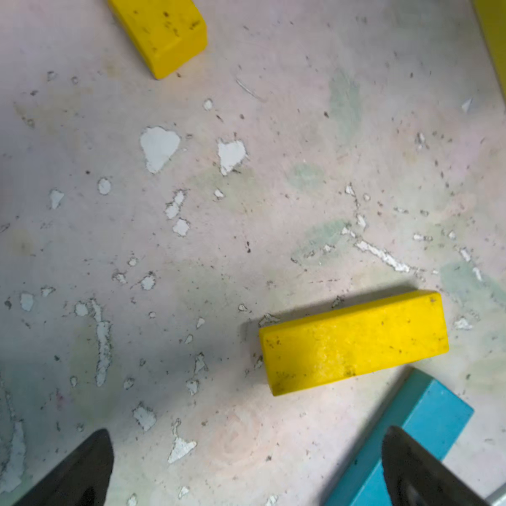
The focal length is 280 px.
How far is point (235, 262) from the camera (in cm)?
14.1
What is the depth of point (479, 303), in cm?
15.6
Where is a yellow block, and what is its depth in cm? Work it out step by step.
Position in the image: (330, 346)
Opposite edges: (264, 363), (444, 320)
Size in pixels = √((444 − 264)² + (363 − 320)²) = 185 px
Actual size ≈ 9.0 cm
Depth = focal length × actual size / size in pixels = 280 × 9.0 / 185 = 13.6 cm
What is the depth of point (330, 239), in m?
0.146
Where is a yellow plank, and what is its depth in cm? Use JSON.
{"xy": [164, 25], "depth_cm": 12.0}
